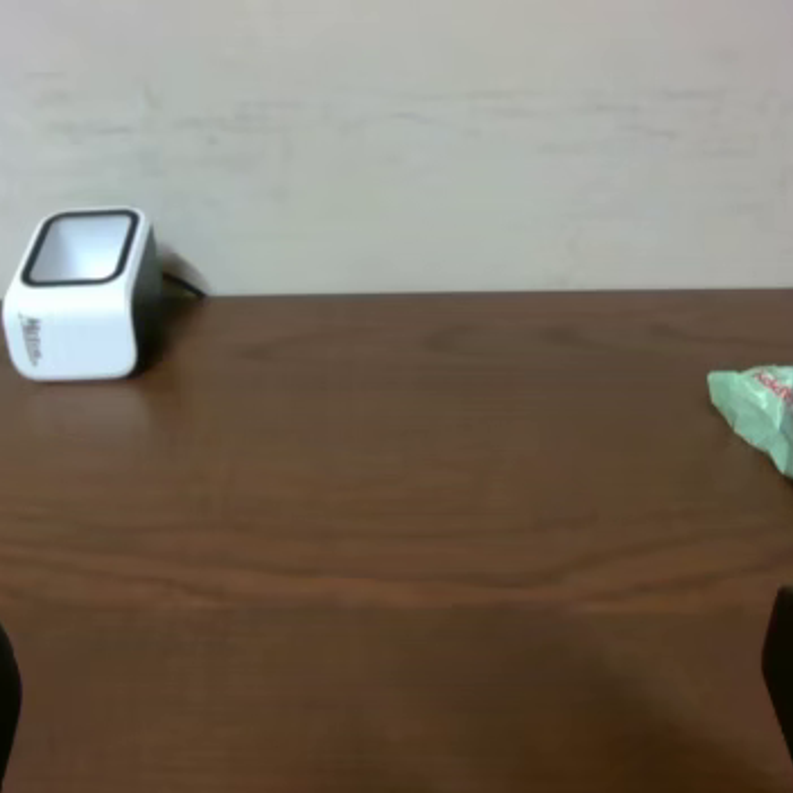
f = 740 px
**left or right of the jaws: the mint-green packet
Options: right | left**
right

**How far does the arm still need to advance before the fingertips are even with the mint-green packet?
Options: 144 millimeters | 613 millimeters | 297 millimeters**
297 millimeters

